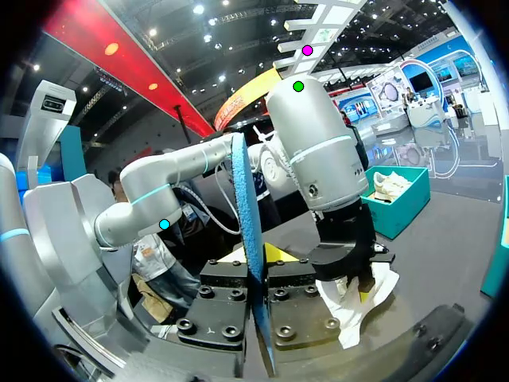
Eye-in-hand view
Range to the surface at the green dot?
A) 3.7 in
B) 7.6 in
B
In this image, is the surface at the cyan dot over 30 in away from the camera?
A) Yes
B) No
B
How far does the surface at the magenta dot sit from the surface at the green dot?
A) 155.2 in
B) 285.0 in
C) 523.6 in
B
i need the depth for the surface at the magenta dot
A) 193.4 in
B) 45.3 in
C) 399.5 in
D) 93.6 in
A
